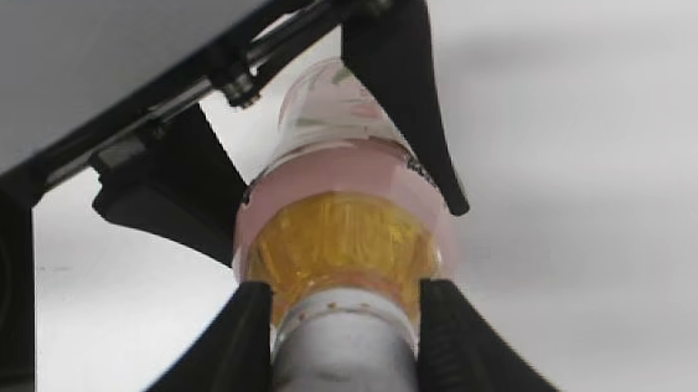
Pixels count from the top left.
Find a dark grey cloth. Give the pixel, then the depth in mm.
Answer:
I can't spot any dark grey cloth.
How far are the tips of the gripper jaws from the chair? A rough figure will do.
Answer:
This photo doesn't show any chair.
Point to the small round white cap.
Answer:
<341, 391>
